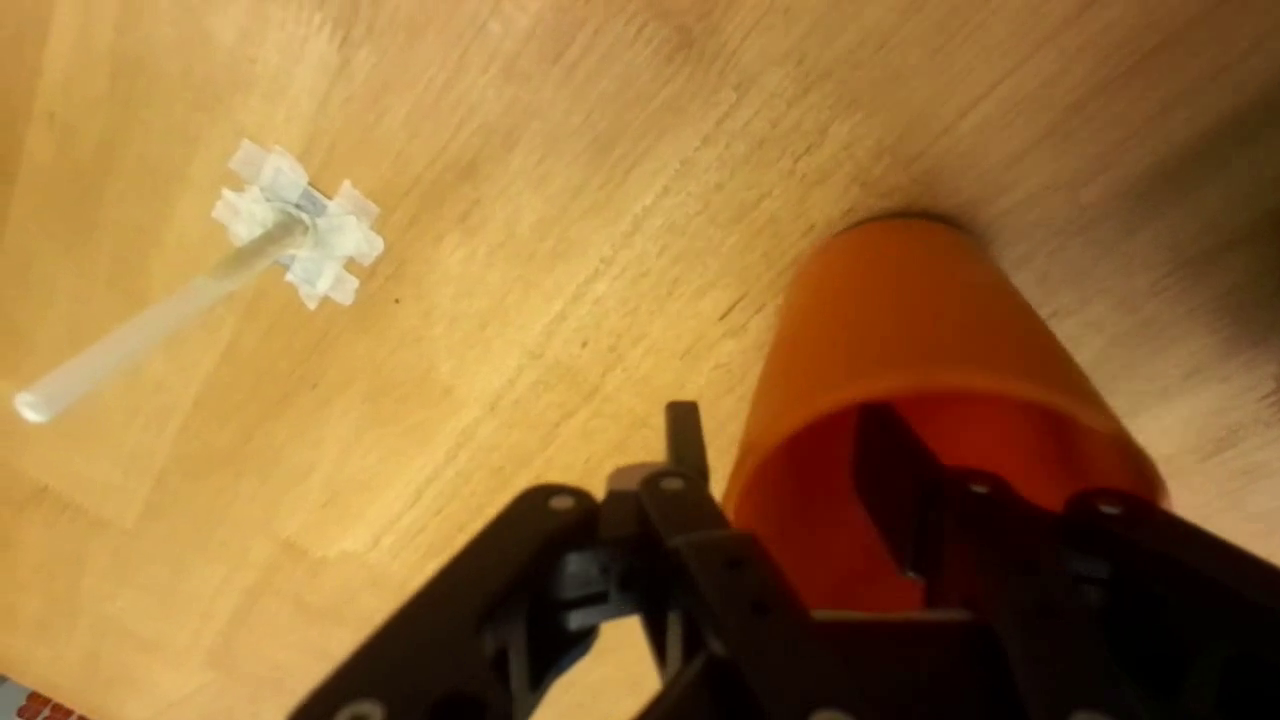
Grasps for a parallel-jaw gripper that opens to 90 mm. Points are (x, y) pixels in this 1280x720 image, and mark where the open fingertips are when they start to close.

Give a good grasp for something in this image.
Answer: [[75, 292], [198, 383]]

